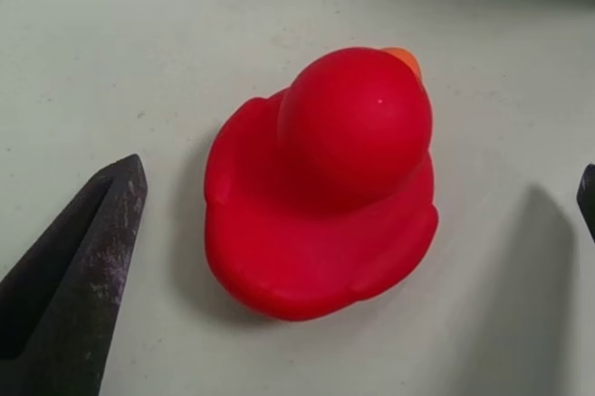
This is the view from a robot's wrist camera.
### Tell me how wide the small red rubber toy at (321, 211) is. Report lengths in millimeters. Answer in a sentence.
A gripper closing on the small red rubber toy at (321, 211) needs an opening of about 43 mm.

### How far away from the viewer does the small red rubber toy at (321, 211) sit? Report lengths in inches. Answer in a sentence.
Along the camera's viewing axis, the small red rubber toy at (321, 211) is 4.1 in out.

